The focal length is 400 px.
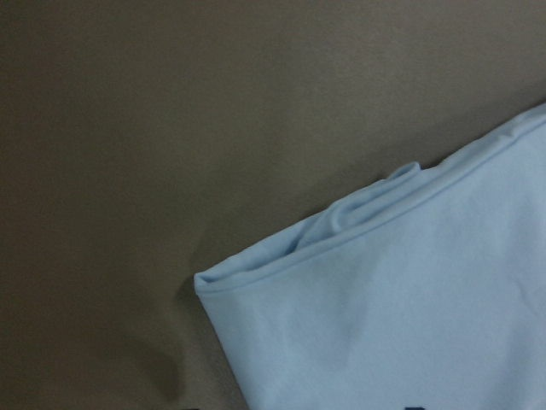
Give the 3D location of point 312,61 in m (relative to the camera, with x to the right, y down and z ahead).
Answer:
(0.017, -0.062, 0.170)

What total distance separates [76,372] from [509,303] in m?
0.21

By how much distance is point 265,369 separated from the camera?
167mm

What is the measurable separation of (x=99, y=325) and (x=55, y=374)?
0.02 m

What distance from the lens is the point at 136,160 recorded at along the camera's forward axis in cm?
15.0

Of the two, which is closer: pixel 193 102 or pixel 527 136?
pixel 193 102

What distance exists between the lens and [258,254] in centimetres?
16.5

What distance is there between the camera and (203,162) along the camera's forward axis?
157mm

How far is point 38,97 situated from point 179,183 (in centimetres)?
5.7

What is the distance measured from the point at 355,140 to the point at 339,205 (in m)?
0.03

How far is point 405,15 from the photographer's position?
0.595ft

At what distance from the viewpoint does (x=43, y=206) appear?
0.467 ft

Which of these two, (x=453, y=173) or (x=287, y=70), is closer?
(x=287, y=70)

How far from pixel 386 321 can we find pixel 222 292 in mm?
78

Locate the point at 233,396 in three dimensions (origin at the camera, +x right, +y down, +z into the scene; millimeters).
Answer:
(-17, 79, 166)

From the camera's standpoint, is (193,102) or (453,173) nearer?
(193,102)

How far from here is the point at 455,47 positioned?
191 mm

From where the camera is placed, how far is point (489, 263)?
20.1 cm

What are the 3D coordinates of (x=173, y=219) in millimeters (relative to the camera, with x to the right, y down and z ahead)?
(-39, 5, 155)

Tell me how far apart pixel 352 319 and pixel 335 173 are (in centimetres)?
6.6

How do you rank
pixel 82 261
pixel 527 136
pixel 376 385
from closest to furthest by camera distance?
pixel 82 261 → pixel 376 385 → pixel 527 136

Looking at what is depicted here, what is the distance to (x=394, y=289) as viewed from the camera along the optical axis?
0.18m

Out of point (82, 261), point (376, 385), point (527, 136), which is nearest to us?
point (82, 261)
